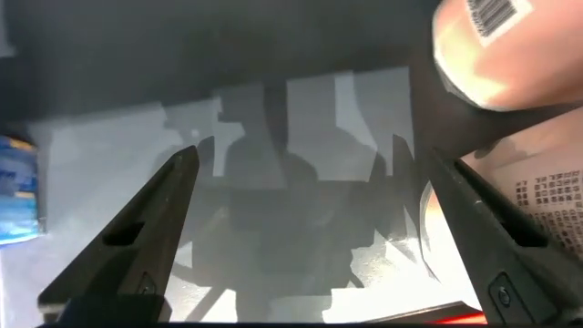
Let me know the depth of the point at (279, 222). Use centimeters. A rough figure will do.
16 cm
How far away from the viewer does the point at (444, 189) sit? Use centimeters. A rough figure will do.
11 cm
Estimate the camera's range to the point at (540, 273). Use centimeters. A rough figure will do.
7 cm
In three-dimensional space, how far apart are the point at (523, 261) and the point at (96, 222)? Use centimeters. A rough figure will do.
18 cm
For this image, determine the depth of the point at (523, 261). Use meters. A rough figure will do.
0.07 m
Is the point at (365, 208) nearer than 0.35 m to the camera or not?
yep
